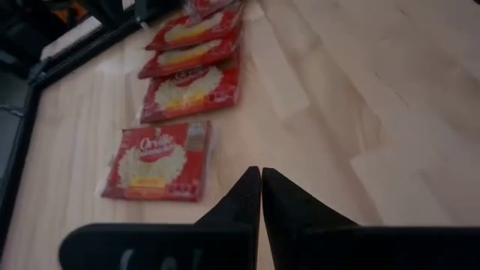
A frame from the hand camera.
> Does the red bag at pixel 157,169 have a width larger than 20 centimeters? Write 1 for yes and 0 for no.
0
> Estimate the camera's range to the red bag at pixel 157,169. Report lengths in cm.
31.7
